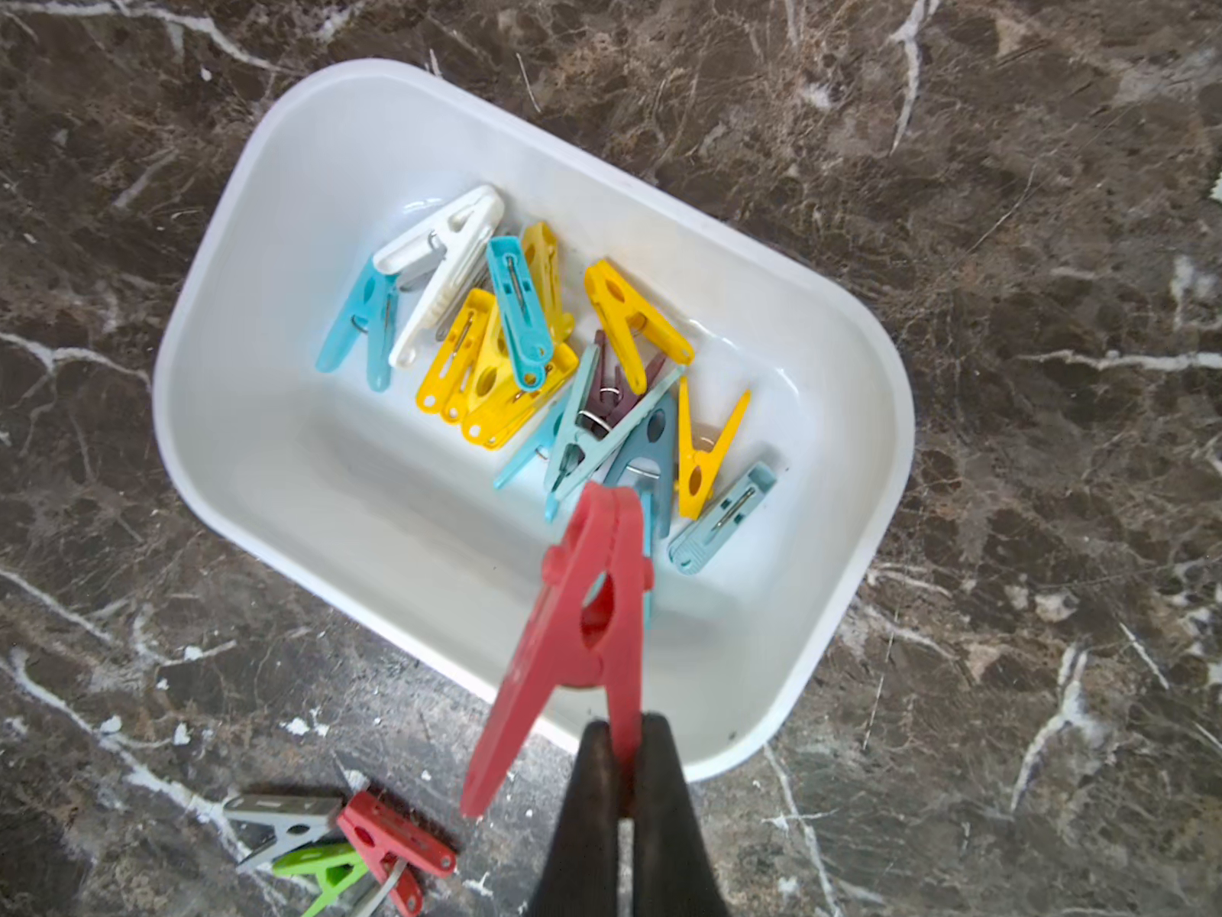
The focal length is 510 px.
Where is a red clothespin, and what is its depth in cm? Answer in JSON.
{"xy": [579, 647], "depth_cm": 7.9}
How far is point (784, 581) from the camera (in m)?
0.20
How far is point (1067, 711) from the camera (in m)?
0.21
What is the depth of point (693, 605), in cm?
22.7
